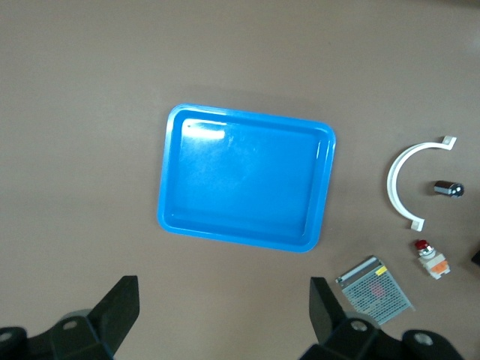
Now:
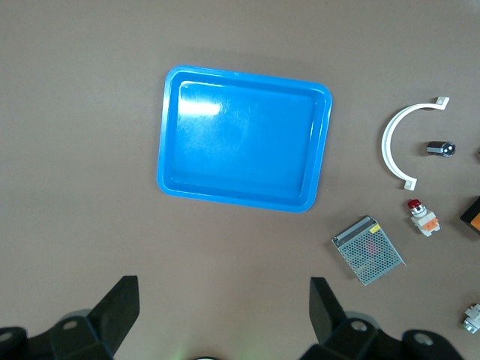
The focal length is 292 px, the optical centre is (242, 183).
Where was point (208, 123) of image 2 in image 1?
[210, 160]
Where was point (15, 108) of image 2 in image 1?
[19, 142]
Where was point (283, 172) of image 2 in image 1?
[286, 210]
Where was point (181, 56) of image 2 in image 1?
[185, 94]
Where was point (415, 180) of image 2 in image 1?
[422, 220]
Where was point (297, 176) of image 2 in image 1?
[300, 214]
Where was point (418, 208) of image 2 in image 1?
[426, 249]
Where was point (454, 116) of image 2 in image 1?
[462, 156]
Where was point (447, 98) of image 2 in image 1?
[454, 138]
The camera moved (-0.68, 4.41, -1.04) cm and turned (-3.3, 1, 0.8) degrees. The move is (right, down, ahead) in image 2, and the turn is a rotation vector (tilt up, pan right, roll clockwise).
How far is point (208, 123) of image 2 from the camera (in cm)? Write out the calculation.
Match in image 1: (210, 160)
Lens distortion: small
Without the rotation = (210, 160) rotated by (3.3, -1, -0.8) degrees = (204, 143)
Parallax in y = 143 − 123 = 20 px
Pixels from centre = 143 − 183 = -40 px
Depth = (focal length × move down − pixels from centre × move ahead) / parallax = (292 × 4.41 − (-40) × (-1.04)) / 20 = (1287.72 − 41.6) / 20 = 1246.12 / 20 = 62.3 cm
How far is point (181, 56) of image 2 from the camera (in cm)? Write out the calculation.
Match in image 1: (185, 94)
Lens distortion: small
Without the rotation = (185, 94) rotated by (3.3, -1, -0.8) degrees = (177, 76)
Parallax in y = 76 − 56 = 20 px
Pixels from centre = 76 − 183 = -107 px
Depth = (focal length × move down − pixels from centre × move ahead) / parallax = (292 × 4.41 − (-107) × (-1.04)) / 20 = (1287.72 − 111.28) / 20 = 1176.44 / 20 = 58.8 cm
